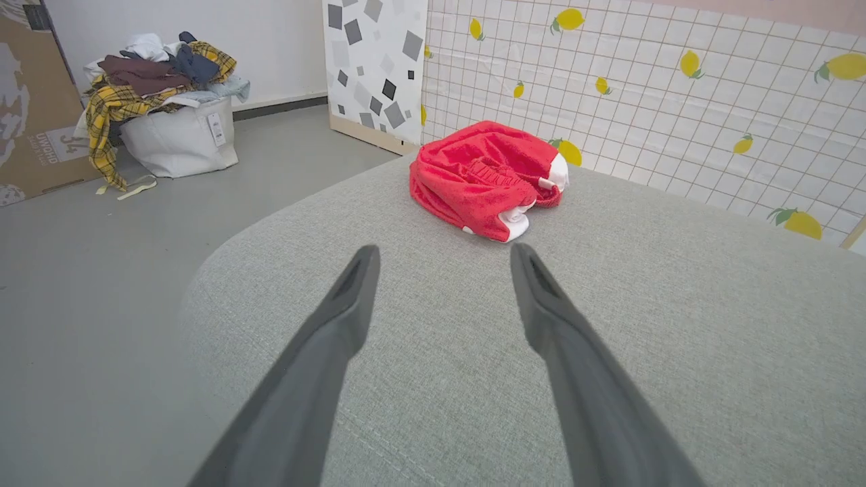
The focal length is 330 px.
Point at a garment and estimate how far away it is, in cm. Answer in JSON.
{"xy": [488, 173], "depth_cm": 30.1}
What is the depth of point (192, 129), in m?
0.961
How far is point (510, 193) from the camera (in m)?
0.280
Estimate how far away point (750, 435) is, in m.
0.184
